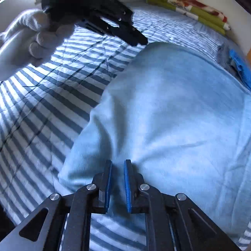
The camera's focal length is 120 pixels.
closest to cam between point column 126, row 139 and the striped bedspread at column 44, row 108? point column 126, row 139
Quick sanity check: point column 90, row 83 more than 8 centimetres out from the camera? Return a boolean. true
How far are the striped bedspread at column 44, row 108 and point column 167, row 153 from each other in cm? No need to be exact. 18 centimetres
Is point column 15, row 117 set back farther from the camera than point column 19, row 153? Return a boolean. true
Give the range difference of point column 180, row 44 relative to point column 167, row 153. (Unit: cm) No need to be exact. 13 centimetres
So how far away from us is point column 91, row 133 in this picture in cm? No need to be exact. 12 centimetres
